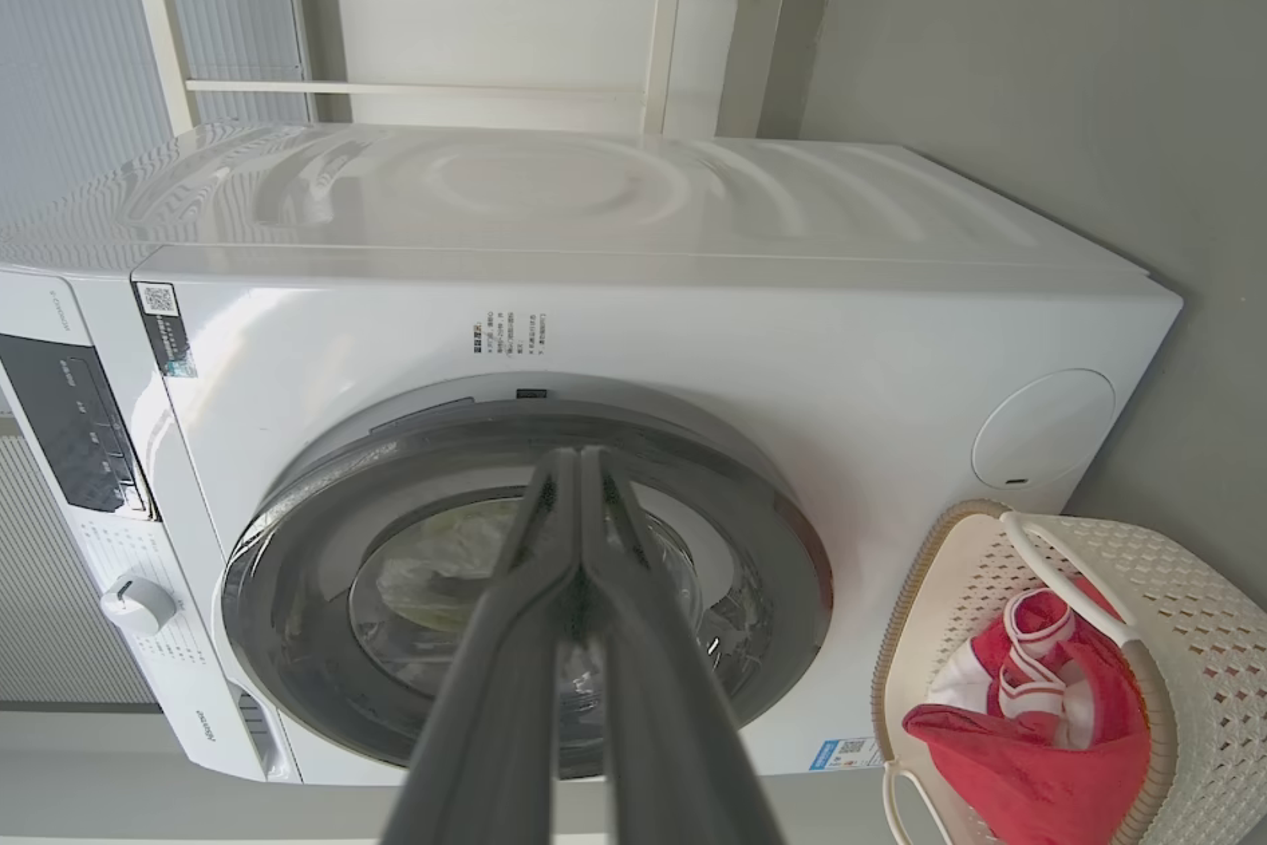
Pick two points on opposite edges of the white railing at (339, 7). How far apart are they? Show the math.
Physical size ≈ 75.5 cm
Opposite edges: (143, 7), (677, 7)
Apparent size = 677 − 143 = 534 px
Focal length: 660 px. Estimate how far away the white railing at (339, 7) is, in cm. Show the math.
Distance = focal length × physical size / apparent size = 660 × 75.5 / 534 = 93.3 cm
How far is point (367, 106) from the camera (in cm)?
106.9
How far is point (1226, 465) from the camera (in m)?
0.38
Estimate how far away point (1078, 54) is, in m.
0.49
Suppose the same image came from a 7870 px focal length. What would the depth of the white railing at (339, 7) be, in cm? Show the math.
Distance = focal length × physical size / apparent size = 7870 × 75.5 / 534 = 1112.7 cm
